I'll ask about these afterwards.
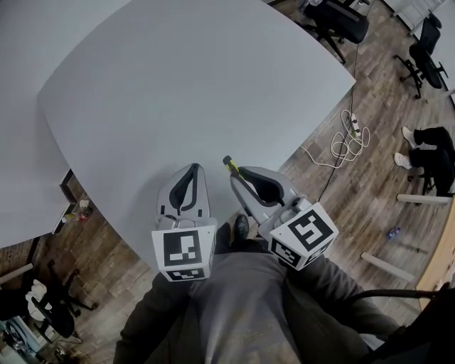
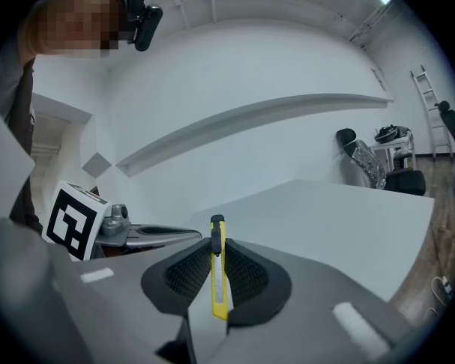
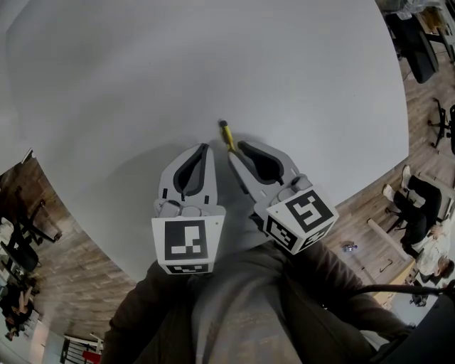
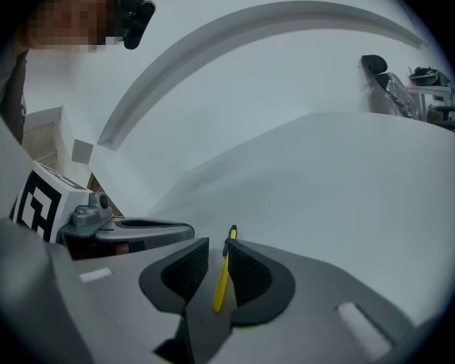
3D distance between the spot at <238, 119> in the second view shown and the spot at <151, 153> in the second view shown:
90.8 centimeters
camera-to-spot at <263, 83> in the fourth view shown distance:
55.1 centimeters
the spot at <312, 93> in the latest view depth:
52.8 centimeters
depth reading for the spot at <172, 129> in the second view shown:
82.8 centimeters
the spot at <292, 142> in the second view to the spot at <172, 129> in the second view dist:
110.3 centimeters
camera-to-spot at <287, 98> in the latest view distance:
57.8 centimeters
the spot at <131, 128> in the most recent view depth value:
72.9 centimeters
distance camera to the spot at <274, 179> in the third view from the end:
101.9 centimeters
